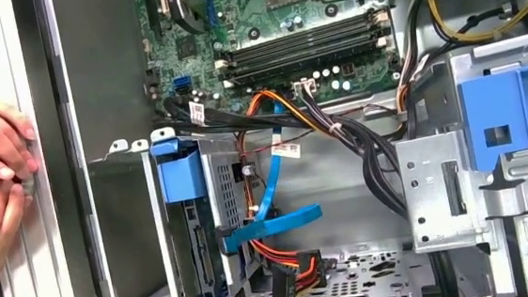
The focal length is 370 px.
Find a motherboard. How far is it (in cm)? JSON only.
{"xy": [243, 17], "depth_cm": 36.7}
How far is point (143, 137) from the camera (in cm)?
35.7
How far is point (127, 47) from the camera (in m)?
0.363
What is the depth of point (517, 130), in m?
0.177
